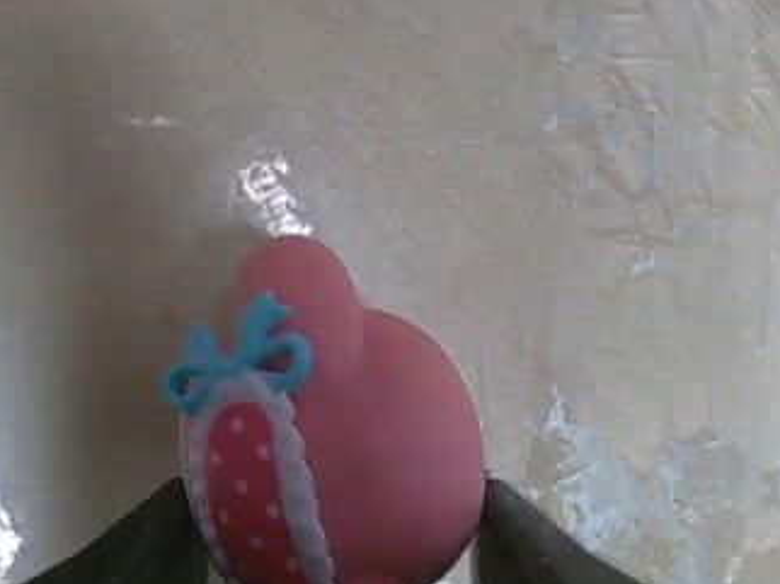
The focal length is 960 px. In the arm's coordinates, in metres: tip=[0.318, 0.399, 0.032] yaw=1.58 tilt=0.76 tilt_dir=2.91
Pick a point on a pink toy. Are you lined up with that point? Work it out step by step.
Pink toy: pixel (333, 459)
Spot straight below the gripper: (334, 493)
Offset right in the image ≈ -0.007 m
Offset up in the image ≈ 0.012 m
Image right, in the arm's axes = (cos(yaw), sin(yaw)) = (cos(1.58), sin(1.58)) = (-0.009, 1.000)
Image up, in the arm's axes = (-sin(yaw), cos(yaw)) = (-1.000, -0.009)
Move = offset right · image right + offset up · image up = -0.007 · (-0.009, 1.000) + 0.012 · (-1.000, -0.009) = (-0.012, -0.007) m
New position = tip + move = (0.318, 0.399) + (-0.012, -0.007) = (0.306, 0.392) m
Distance to move = √((-0.012)² + (-0.007)²) = 0.014 m
Lined up (within 0.02 m)? 0.014 < 0.02, so yes
